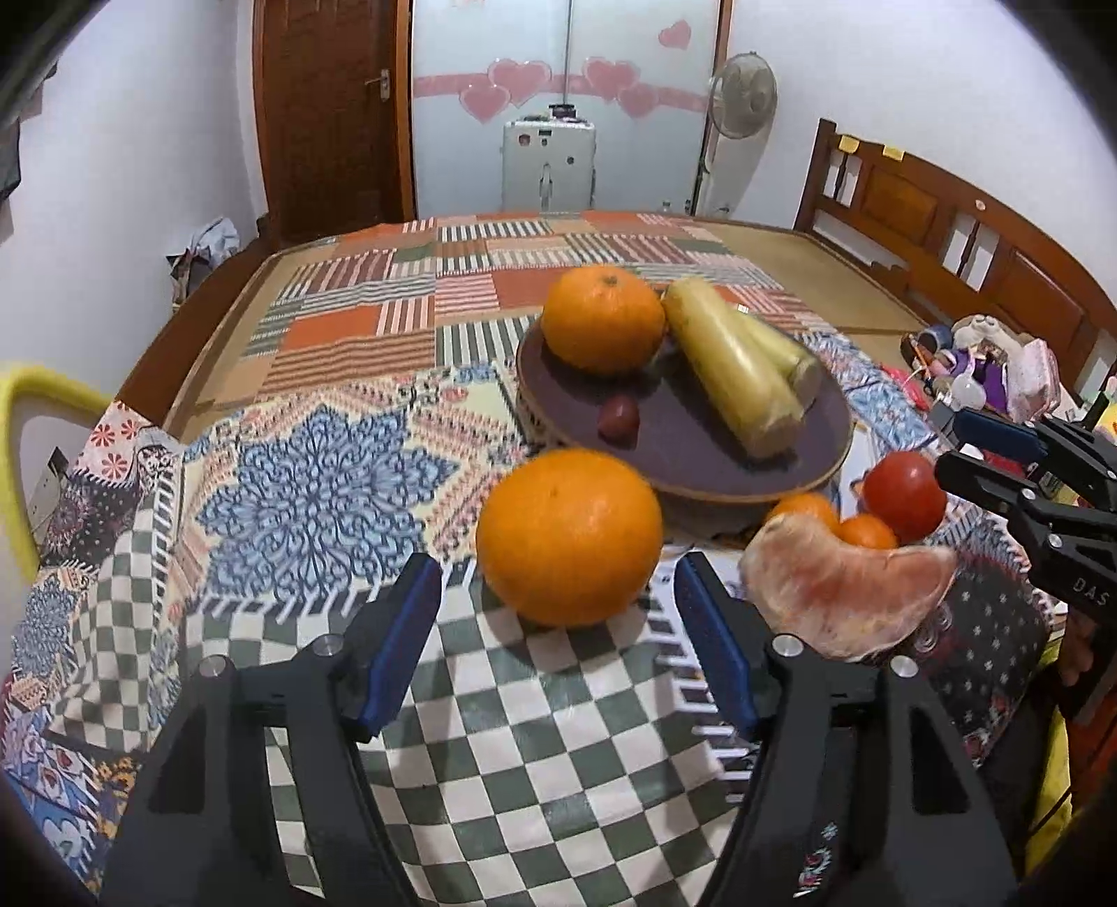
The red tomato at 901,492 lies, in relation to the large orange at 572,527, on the right side of it in the image.
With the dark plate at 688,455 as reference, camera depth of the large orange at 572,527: closer.
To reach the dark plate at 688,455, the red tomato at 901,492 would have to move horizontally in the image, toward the left.
